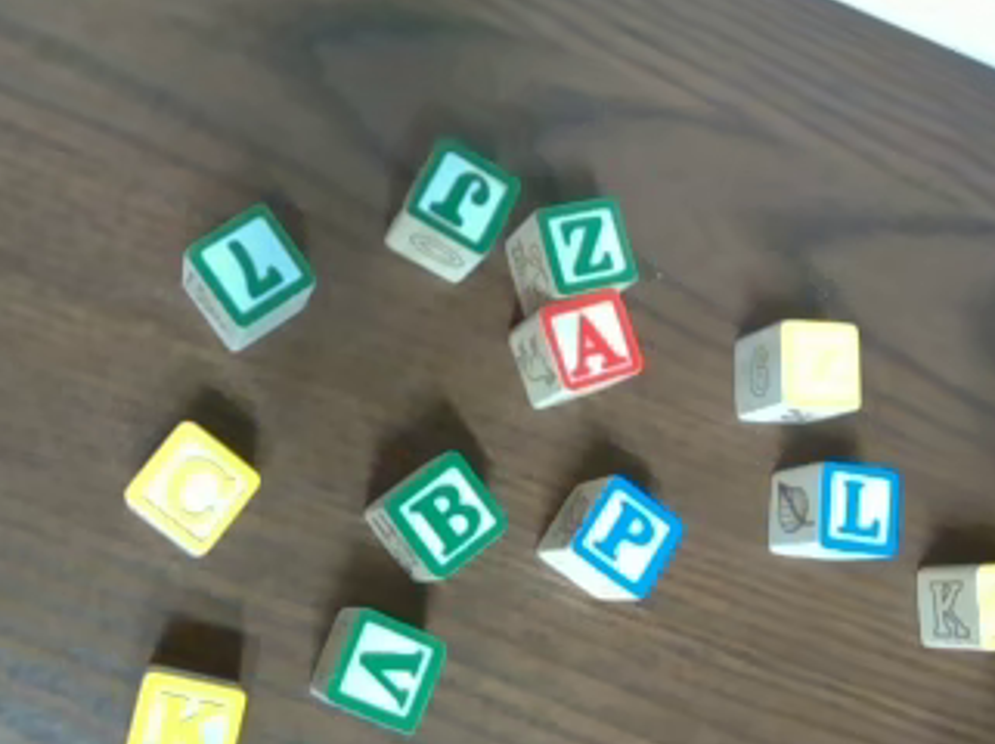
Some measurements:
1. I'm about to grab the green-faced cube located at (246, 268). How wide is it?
The span of the green-faced cube located at (246, 268) from edge to edge is 34 mm.
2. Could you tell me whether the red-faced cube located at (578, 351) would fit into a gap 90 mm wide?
yes
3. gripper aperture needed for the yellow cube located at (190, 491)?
The estimated width of the yellow cube located at (190, 491) is 29 mm.
